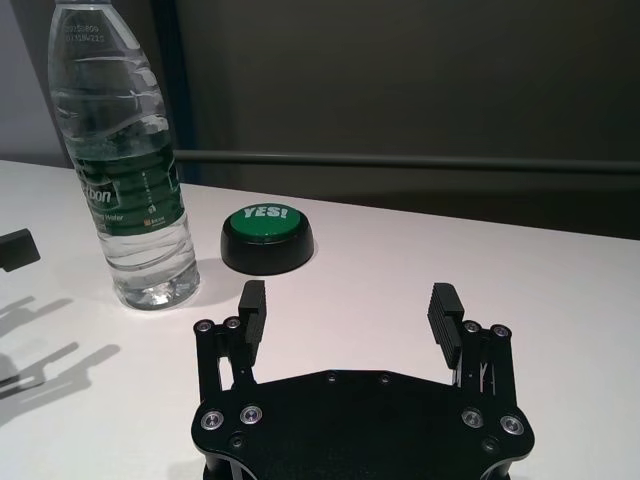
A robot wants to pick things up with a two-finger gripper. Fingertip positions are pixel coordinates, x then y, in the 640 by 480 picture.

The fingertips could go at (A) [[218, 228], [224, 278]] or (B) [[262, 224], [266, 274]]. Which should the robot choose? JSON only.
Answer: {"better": "B", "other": "slips"}

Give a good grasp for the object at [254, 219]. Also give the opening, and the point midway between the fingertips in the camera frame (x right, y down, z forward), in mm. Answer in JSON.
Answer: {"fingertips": [[233, 267], [315, 234]], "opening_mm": 89, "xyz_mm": [-41, 5, 358]}

